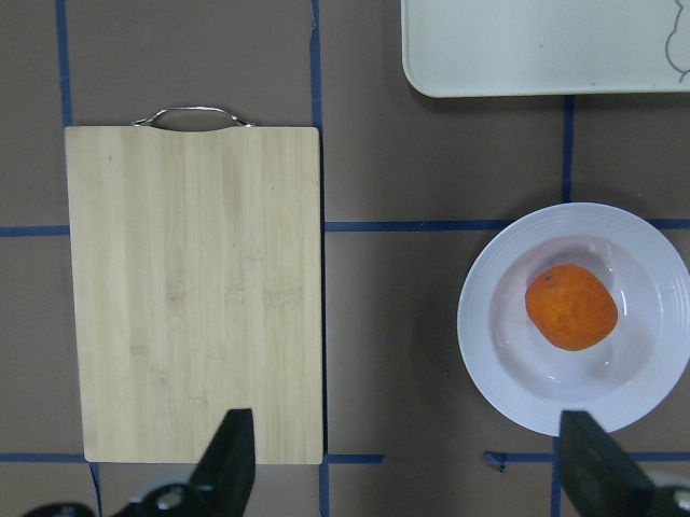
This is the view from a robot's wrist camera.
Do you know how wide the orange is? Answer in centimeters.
~6.6 centimeters.
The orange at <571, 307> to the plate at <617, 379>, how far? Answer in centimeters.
~12.1 centimeters.
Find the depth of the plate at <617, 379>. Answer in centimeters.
~48.9 centimeters.
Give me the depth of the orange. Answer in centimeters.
~42.9 centimeters.
